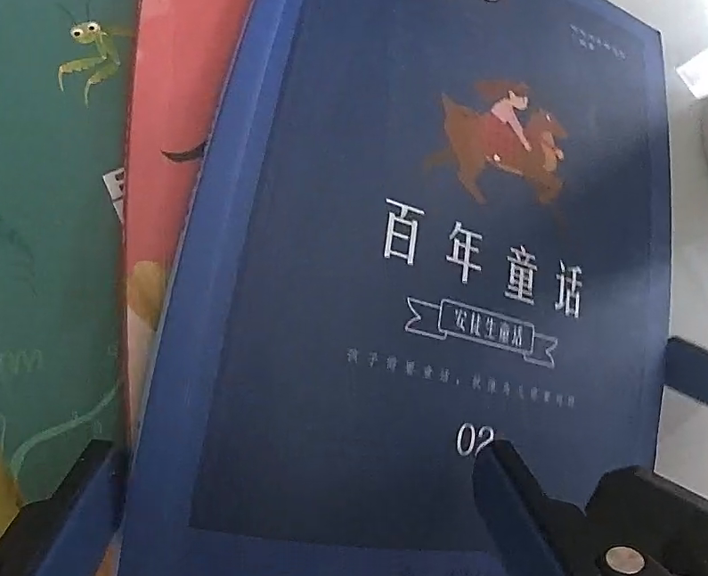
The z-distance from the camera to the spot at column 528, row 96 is 15 centimeters.
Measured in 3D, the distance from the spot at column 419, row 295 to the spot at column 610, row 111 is 10 centimeters.
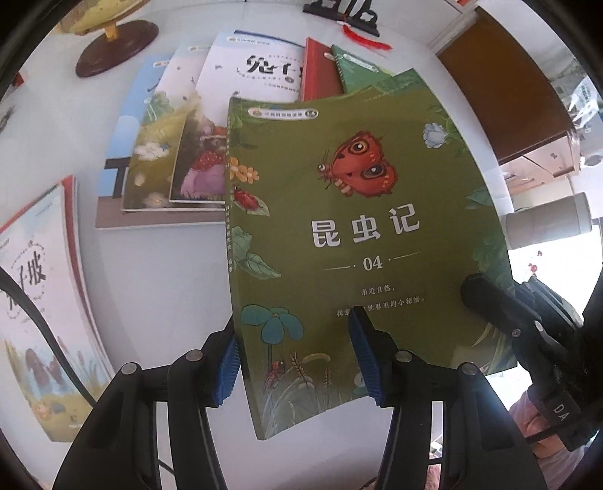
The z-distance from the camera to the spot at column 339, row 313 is 11 centimeters.
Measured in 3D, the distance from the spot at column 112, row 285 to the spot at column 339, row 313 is 17 centimeters.
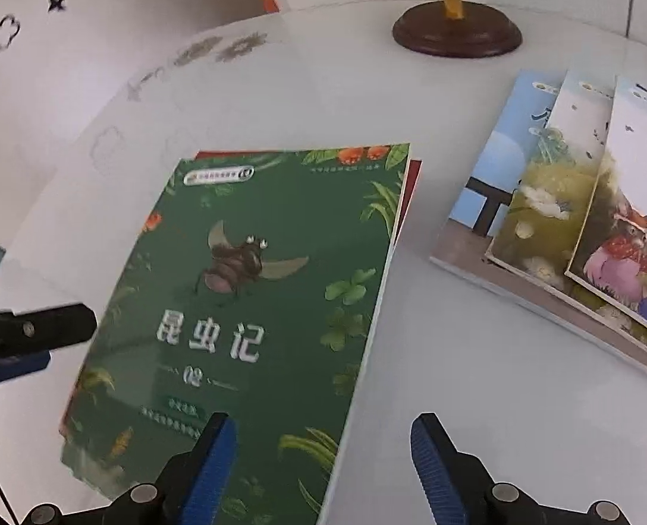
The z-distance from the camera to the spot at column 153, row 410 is 16 centimeters.
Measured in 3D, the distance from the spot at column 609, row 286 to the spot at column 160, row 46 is 183 centimeters.
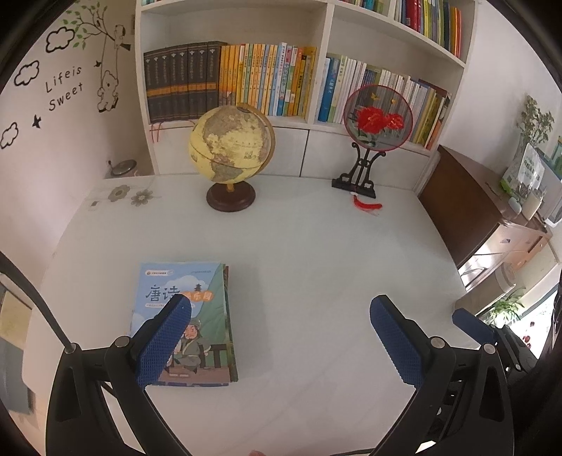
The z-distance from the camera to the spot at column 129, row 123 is 159 centimeters.
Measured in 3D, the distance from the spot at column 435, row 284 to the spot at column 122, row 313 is 76 centimeters.
